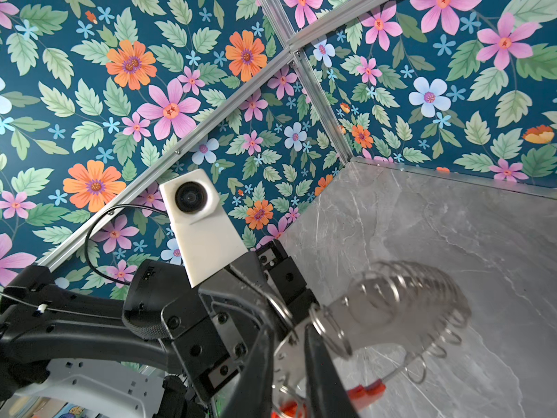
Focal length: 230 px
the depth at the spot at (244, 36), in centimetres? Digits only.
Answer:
64.0
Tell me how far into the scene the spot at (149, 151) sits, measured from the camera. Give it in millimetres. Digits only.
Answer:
619
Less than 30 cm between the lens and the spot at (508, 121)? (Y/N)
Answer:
N.
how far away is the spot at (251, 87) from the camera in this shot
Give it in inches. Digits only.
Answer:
26.0
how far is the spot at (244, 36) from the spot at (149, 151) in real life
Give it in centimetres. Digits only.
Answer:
39.2
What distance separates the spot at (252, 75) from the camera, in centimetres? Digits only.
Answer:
67.5
